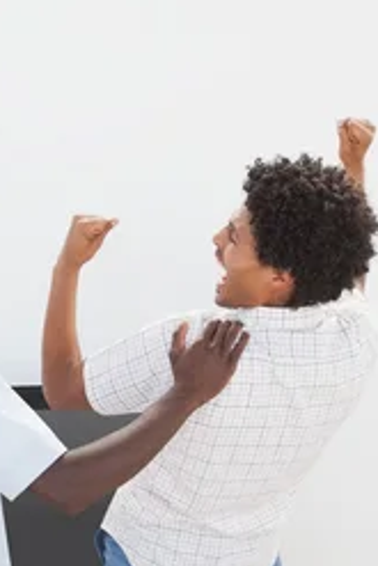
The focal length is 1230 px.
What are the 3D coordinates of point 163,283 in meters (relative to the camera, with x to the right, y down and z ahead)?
(-0.06, 0.00, 3.15)

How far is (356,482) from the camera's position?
3.28m

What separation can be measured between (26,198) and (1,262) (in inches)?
6.8

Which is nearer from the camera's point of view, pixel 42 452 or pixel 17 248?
pixel 42 452

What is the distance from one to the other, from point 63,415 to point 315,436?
3.99 ft

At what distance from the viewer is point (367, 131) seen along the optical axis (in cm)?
223

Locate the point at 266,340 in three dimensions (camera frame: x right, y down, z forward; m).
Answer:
(0.11, 0.08, 1.79)

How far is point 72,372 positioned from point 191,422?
0.24 m

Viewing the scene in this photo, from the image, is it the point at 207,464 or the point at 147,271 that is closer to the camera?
the point at 207,464

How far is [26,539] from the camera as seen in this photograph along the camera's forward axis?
291cm

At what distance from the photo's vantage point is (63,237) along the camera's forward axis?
121 inches

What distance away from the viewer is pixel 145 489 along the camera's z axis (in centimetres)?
199

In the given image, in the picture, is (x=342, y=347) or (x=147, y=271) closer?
(x=342, y=347)

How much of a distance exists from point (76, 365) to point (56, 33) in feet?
4.28

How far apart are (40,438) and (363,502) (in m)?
1.82

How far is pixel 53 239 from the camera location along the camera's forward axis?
3105 millimetres

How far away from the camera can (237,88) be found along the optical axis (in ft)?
10.1

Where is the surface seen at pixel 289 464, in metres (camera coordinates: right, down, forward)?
(0.16, 0.28, 1.89)

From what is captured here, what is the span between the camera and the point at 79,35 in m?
3.03

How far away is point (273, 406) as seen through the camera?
1.79m

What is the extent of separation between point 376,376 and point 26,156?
1.06 meters
